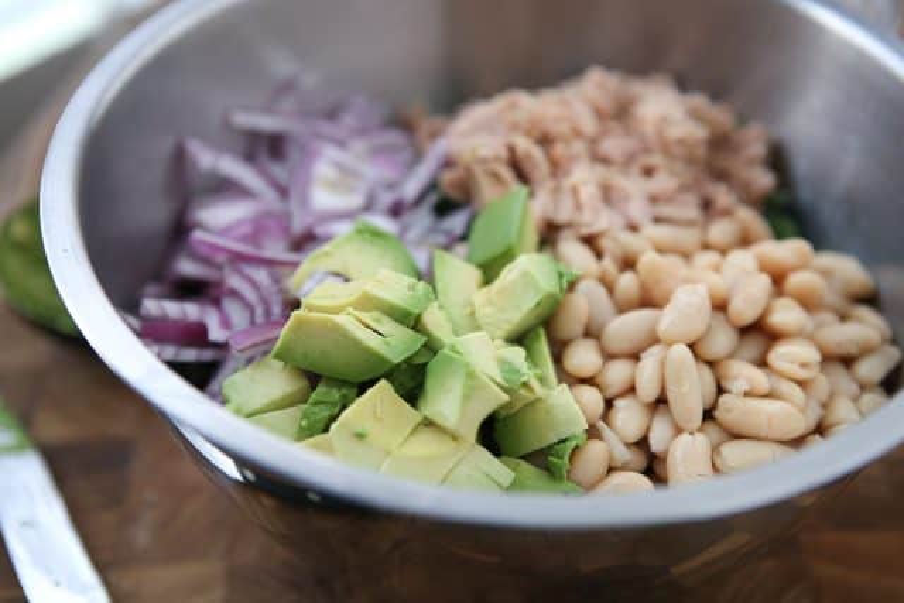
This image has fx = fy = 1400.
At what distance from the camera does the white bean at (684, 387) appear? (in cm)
26.7 cm
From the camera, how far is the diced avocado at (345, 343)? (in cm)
25.0 cm
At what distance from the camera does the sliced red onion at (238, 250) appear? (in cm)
30.2 cm
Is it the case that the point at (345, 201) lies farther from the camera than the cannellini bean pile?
yes
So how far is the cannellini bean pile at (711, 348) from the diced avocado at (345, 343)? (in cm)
7.6 cm
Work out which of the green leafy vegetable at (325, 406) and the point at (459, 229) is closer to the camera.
the green leafy vegetable at (325, 406)
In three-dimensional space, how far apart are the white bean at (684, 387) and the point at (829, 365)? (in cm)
3.9 cm
